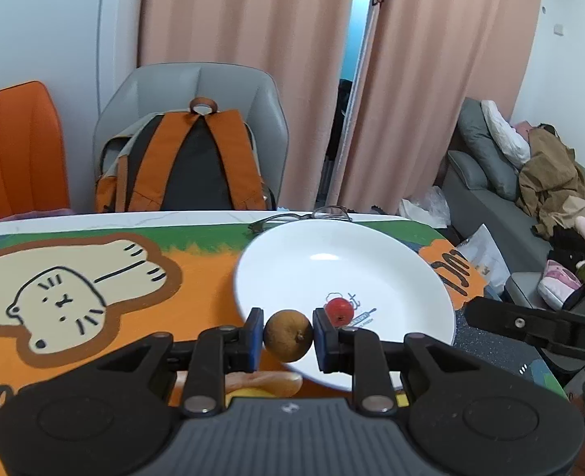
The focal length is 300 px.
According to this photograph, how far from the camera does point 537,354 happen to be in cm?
26.3

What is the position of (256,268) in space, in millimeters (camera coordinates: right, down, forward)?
(-33, 27, 272)

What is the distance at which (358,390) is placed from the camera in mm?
65

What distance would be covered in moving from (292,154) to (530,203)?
4.803 ft

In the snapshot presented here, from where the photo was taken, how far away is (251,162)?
59.9 centimetres

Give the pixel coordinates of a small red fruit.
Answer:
[338,308]

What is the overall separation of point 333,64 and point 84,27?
1.088 metres

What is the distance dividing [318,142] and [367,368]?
152.7cm

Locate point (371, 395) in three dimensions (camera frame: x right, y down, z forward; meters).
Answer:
(0.019, 0.037, 0.063)

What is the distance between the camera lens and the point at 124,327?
0.229 meters

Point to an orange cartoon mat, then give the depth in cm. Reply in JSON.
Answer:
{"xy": [89, 289], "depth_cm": 25.1}

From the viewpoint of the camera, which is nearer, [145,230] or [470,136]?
[145,230]

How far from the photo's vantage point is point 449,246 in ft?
1.383

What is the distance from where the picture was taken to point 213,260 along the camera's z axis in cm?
31.9

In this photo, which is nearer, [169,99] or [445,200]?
[169,99]

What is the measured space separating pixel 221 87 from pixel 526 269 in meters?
1.526

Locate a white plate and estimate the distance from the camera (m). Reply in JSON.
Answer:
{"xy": [292, 265], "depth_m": 0.307}

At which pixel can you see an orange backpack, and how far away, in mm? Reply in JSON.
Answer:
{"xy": [186, 163], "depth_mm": 566}

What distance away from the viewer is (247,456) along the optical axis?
44 mm

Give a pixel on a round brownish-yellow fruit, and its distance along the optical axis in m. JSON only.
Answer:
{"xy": [288, 335], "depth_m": 0.125}

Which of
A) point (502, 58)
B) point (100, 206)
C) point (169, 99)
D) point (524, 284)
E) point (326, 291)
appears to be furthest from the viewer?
point (502, 58)

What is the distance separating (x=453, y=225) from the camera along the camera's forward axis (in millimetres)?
1711

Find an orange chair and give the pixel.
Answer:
(11, 151)
